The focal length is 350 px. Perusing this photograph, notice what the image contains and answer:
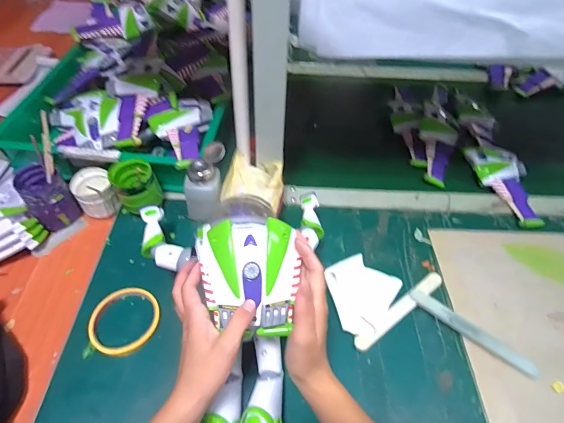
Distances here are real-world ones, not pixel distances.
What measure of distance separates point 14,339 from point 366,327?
0.464m

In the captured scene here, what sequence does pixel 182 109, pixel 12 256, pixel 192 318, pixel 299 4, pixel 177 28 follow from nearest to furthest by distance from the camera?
pixel 192 318 → pixel 299 4 → pixel 12 256 → pixel 182 109 → pixel 177 28

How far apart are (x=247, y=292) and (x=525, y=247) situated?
489mm

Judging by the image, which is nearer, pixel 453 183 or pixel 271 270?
pixel 271 270

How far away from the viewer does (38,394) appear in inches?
16.69

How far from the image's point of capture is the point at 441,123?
717mm

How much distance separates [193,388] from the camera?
309 millimetres

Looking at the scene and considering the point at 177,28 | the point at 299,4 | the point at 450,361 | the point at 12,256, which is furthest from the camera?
the point at 177,28

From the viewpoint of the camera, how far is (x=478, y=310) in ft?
1.662

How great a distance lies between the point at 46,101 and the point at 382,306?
2.263ft

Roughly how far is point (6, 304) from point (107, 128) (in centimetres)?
30.5

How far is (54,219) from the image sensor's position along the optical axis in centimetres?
53.7

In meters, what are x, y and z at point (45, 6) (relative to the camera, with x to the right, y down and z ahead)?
(-0.711, -0.618, 1.040)

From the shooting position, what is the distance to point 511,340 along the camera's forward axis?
47.4 cm

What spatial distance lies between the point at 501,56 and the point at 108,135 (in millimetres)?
581

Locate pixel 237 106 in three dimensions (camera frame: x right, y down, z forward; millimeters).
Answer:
(-62, -144, 482)

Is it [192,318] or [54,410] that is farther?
[54,410]

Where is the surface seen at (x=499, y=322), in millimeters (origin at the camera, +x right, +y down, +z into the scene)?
(302, 155, 492)

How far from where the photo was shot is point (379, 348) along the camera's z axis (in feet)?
1.527

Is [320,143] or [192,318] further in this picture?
[320,143]

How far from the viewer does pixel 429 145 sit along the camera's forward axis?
689mm

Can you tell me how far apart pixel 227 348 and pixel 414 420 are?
0.259 meters

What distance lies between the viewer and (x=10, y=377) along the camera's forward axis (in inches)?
16.34
